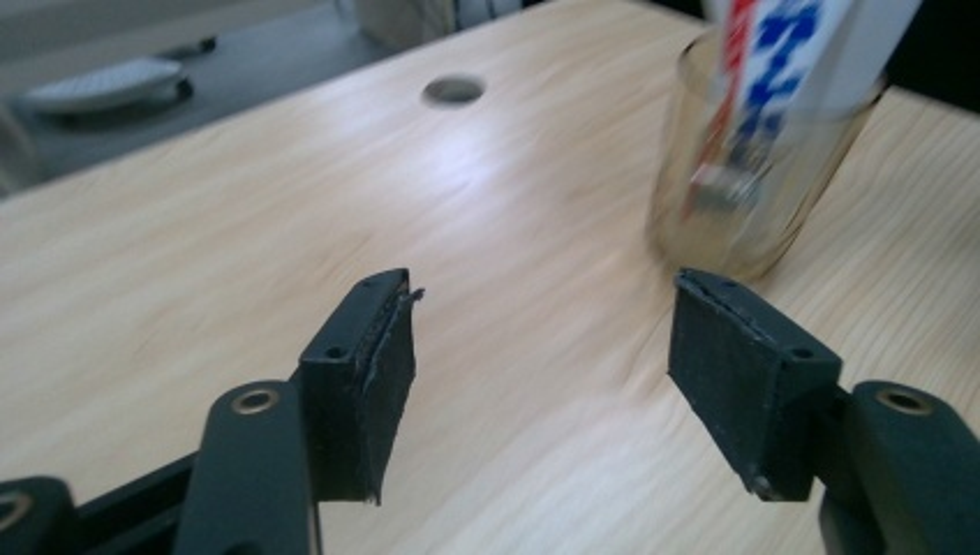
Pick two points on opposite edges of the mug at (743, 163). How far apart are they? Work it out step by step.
Actual span ≈ 6.8 cm
Edges: (667, 141), (827, 187)
Span in the image = √((827 - 667)² + (187 - 141)²) = 166 px
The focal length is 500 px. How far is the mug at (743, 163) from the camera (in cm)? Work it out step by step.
Distance = focal length × actual span / span in the image = 500 × 6.8 / 166 = 20.5 cm
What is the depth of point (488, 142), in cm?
35.0
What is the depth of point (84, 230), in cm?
30.4
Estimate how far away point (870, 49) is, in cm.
17.7
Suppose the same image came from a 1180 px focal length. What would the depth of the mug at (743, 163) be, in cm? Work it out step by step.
Distance = focal length × actual span / span in the image = 1180 × 6.8 / 166 = 48.3 cm
